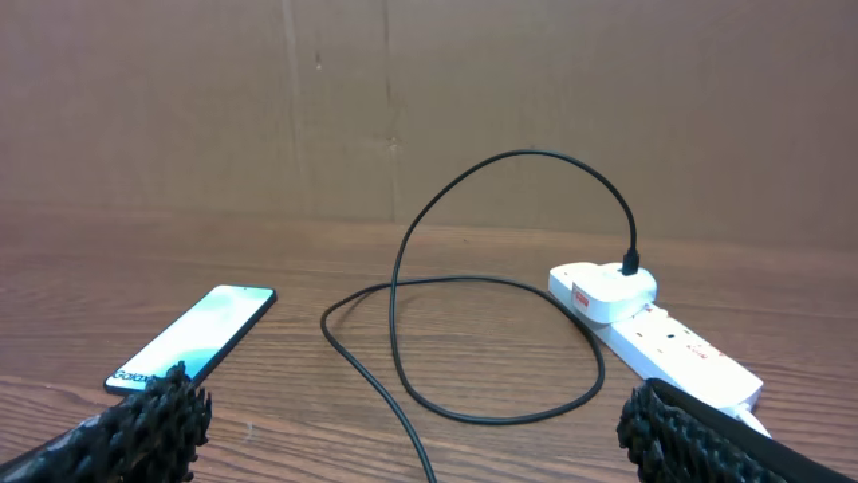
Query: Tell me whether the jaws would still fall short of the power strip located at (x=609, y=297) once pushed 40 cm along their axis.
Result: Nope
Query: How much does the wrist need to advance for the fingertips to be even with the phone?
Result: 25.8 cm
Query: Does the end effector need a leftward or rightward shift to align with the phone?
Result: Left
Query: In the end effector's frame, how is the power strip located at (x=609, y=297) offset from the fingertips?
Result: 15.4 cm to the right, 12.6 cm down and 24.5 cm forward
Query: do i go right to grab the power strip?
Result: Yep
